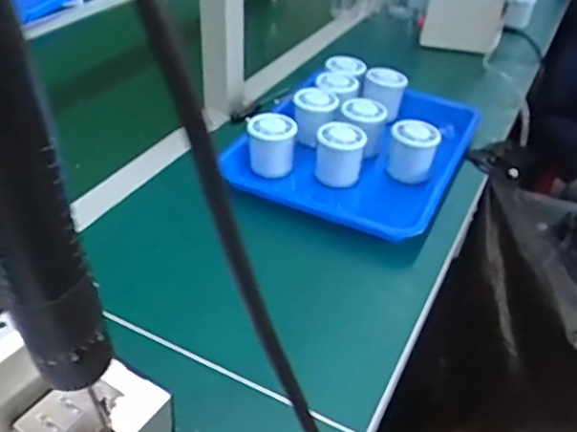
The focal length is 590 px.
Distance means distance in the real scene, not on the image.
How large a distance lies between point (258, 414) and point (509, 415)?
0.48m

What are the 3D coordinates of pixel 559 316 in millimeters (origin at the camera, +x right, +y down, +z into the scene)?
(329, 123, 716)

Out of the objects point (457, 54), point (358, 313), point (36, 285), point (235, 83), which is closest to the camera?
point (36, 285)

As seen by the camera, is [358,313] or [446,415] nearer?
[358,313]

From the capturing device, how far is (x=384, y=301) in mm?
559

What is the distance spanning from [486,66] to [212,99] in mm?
524

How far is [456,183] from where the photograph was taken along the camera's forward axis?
760mm

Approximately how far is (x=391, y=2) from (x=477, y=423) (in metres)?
0.88

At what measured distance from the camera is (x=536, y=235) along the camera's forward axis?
0.74 m

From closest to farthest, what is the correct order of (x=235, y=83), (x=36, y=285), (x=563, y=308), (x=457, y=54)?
(x=36, y=285)
(x=563, y=308)
(x=235, y=83)
(x=457, y=54)

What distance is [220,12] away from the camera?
2.412 feet

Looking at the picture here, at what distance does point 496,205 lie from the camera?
2.414ft

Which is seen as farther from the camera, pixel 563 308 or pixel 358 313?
pixel 563 308

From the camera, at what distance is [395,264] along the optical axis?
60.2 centimetres

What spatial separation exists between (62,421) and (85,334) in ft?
0.36

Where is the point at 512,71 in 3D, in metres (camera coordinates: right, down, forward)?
(0.407, -0.263, 1.072)

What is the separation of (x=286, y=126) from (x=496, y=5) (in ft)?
2.31

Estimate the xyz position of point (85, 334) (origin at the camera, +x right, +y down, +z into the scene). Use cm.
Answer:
(-8.6, 5.0, 24.9)

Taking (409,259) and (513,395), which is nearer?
(409,259)

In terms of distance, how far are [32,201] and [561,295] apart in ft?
2.23

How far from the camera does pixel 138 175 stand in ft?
2.66

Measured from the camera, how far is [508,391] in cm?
77.8

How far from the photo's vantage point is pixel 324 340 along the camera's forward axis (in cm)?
57.2
